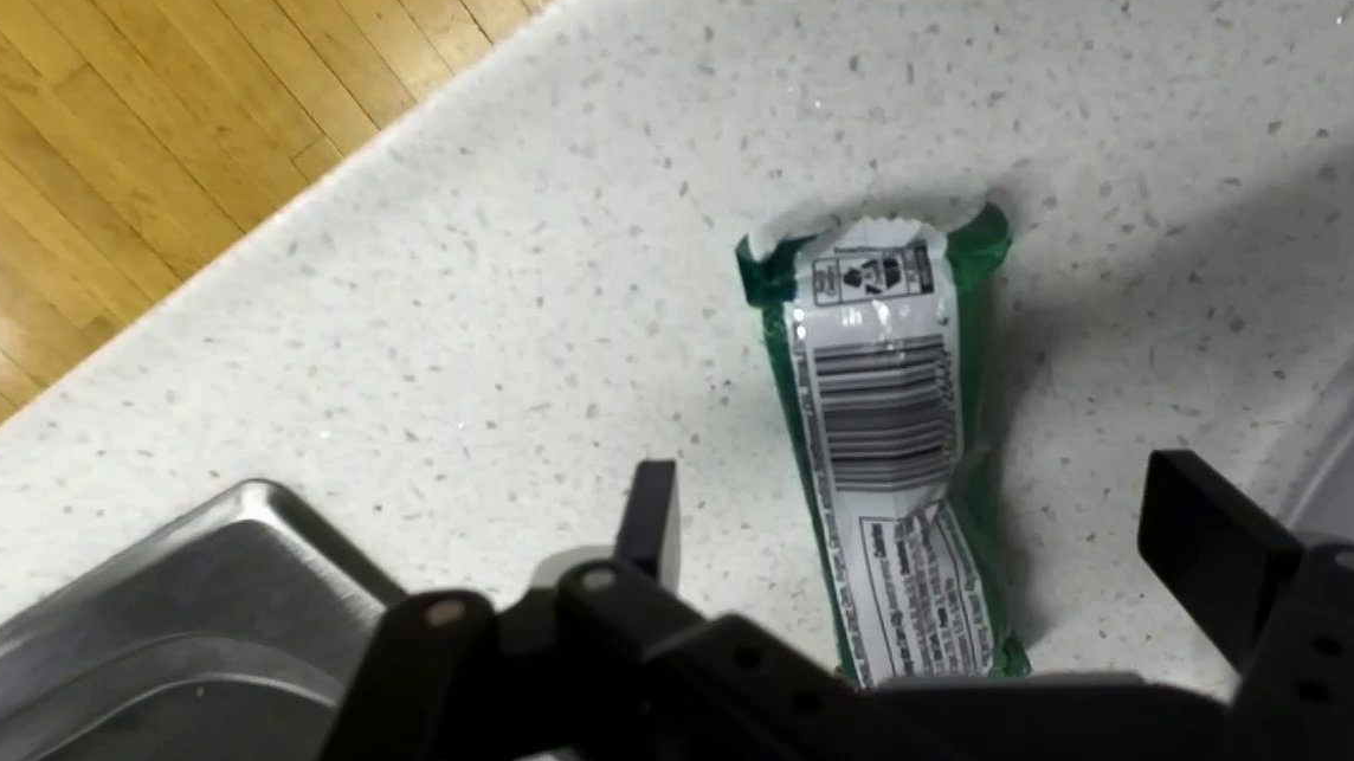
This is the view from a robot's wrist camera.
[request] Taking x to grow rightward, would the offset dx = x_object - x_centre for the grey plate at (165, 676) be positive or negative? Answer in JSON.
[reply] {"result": "negative"}
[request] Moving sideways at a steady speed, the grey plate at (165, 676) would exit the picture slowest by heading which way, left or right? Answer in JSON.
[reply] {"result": "right"}
